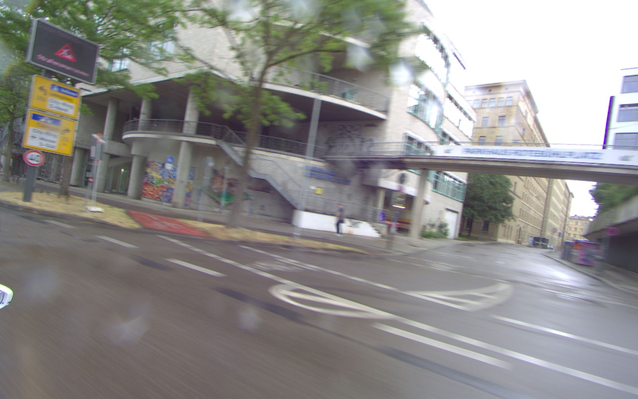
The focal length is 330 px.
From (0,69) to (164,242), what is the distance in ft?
57.5

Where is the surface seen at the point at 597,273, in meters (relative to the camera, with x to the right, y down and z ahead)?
(16.96, 3.85, 20.05)

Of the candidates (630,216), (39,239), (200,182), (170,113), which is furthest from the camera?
(170,113)

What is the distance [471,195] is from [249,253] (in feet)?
151

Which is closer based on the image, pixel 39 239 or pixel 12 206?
pixel 39 239

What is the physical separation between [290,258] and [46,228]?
663cm

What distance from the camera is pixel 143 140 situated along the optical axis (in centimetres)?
2592

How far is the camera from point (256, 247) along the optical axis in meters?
11.1

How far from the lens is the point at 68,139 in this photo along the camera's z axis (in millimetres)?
13269

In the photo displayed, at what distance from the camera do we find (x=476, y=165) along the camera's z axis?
1797 cm

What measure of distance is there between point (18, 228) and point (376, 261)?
10.7 metres

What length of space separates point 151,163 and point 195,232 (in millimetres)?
17638

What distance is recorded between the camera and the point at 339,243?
50.4 ft

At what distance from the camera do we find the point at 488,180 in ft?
167

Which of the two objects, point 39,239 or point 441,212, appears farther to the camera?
point 441,212

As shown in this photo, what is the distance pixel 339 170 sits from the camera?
24192 millimetres

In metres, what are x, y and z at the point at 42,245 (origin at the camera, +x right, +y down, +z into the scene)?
(-5.86, 0.75, 6.90)

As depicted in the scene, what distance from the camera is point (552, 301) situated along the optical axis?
341 inches

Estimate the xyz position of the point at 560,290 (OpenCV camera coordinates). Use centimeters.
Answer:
(791, 259, 1079)

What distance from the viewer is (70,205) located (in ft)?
47.7

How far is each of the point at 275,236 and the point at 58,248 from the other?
729 cm

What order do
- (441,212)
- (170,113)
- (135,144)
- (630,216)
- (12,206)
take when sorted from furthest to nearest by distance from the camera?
(441,212)
(170,113)
(135,144)
(630,216)
(12,206)

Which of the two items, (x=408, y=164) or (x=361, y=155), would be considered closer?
(x=408, y=164)
